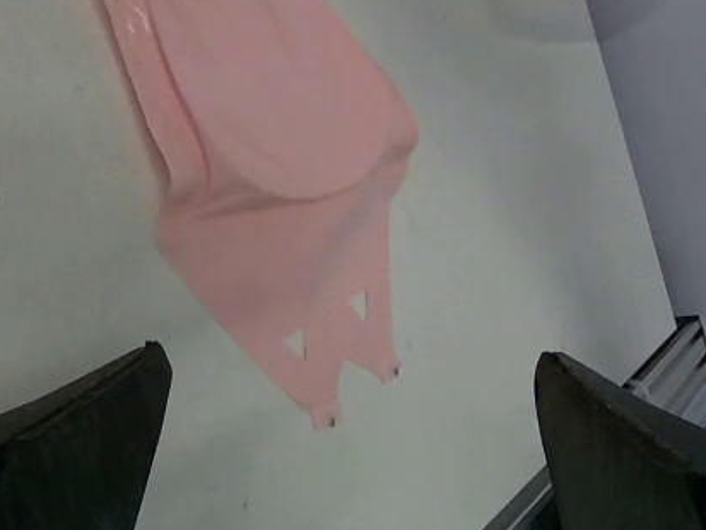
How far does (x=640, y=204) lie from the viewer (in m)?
0.692

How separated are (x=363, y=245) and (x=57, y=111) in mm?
184

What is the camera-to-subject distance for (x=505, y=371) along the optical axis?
48.7 centimetres

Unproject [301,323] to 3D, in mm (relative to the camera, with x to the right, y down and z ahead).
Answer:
(-28, 33, 368)

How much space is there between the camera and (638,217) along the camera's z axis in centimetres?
68.3

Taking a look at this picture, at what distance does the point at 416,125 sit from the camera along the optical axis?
0.461 metres

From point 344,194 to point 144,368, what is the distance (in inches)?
10.99

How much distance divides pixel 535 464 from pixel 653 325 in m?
0.256

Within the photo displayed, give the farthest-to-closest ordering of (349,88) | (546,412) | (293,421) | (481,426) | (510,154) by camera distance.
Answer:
(510,154)
(481,426)
(349,88)
(293,421)
(546,412)

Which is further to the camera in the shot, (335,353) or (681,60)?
(681,60)

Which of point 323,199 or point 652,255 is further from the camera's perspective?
point 652,255

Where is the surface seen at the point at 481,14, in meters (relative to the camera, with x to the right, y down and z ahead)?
(0.103, -0.201, 0.539)

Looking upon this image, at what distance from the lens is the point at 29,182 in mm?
285

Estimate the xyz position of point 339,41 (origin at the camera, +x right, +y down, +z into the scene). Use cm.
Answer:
(-0.8, -13.9, 42.1)

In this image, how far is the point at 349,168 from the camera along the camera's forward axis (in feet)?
1.353

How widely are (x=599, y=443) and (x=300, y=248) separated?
28.2 cm

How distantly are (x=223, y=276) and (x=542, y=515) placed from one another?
31.2 cm

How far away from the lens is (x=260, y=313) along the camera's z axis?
13.86 inches

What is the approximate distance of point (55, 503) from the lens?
0.326ft

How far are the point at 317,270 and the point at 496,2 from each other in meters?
0.316

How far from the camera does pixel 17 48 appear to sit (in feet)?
0.954

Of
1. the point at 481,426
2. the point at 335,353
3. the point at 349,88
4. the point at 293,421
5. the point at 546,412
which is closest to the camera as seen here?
the point at 546,412

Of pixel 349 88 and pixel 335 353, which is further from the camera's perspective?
pixel 349 88
